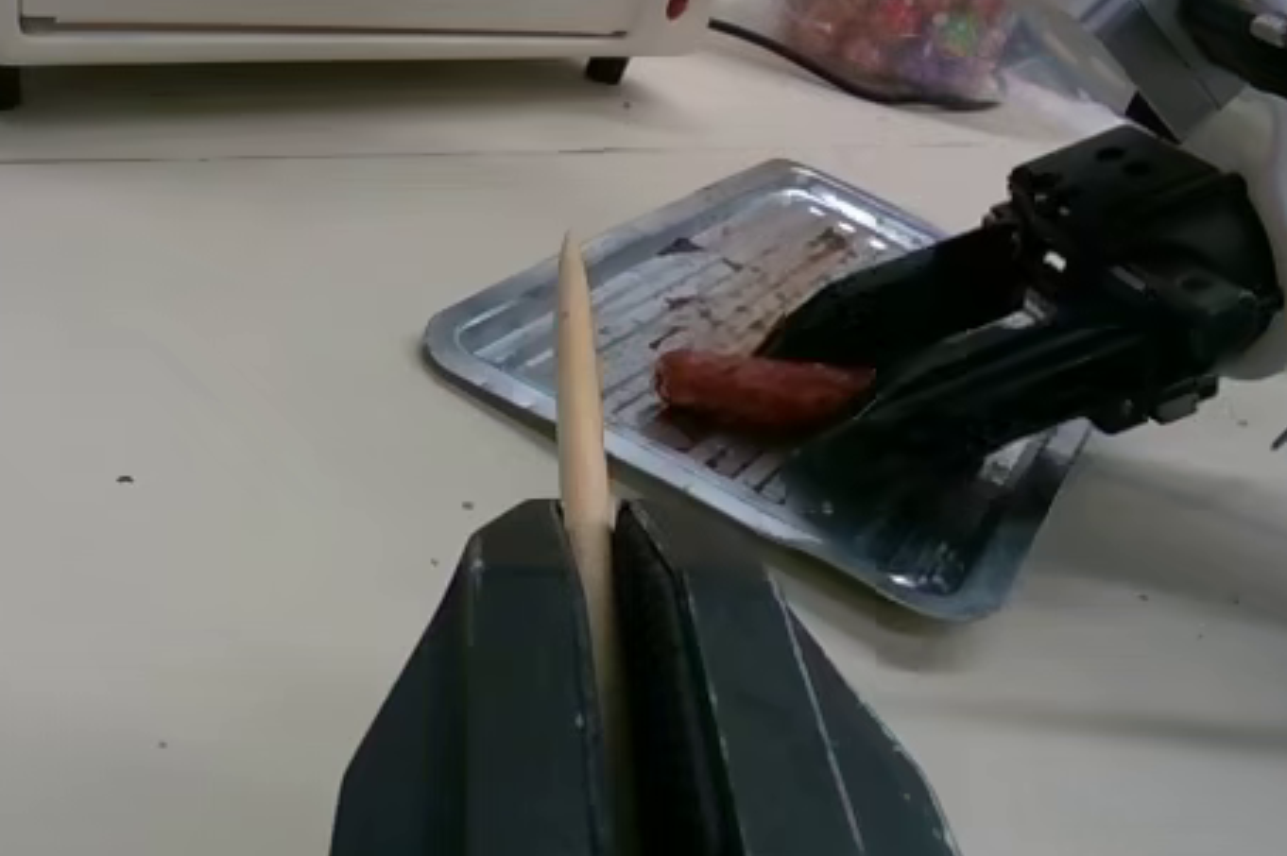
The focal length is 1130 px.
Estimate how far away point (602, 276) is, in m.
0.325
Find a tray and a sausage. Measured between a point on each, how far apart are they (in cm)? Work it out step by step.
Tray: pixel (712, 267), depth ≈ 34.8 cm
Sausage: pixel (735, 392), depth ≈ 26.2 cm
Offset across the image ≈ 4.6 cm
Depth offset = 34.8 − 26.2 = 8.6 cm
Straight-line distance = √(offset across the image² + depth offset²) = √(4.6² + 8.6²) = 9.8 cm
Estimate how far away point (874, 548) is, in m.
0.237
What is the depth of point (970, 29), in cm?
63.6
